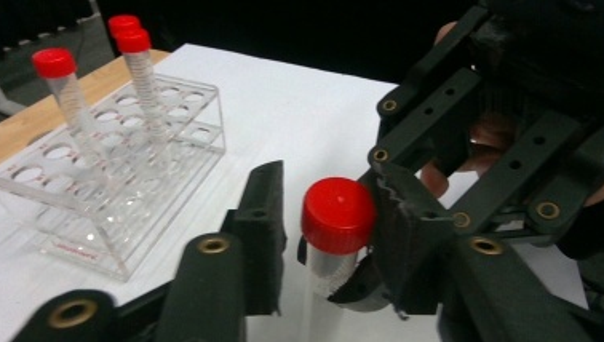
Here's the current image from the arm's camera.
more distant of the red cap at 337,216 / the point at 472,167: the point at 472,167
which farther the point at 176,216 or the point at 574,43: the point at 176,216
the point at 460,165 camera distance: 16.1 cm
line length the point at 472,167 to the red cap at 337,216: 10.7 cm
